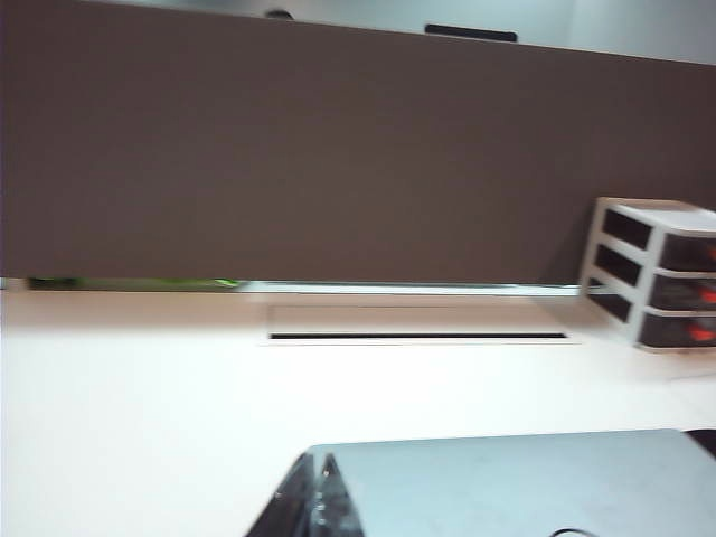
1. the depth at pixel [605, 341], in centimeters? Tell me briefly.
Roughly 64.1 cm.
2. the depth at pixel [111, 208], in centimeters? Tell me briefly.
Roughly 62.5 cm.
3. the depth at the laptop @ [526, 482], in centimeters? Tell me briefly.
Roughly 36.4 cm.
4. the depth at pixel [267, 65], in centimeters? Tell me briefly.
Roughly 58.5 cm.
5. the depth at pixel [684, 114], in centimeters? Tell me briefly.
Roughly 67.9 cm.
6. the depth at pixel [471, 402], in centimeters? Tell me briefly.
Roughly 49.0 cm.
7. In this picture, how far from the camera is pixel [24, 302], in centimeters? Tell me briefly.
I'd estimate 61.8 cm.
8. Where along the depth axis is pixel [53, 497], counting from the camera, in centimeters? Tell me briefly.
The camera is 34.4 cm from pixel [53, 497].
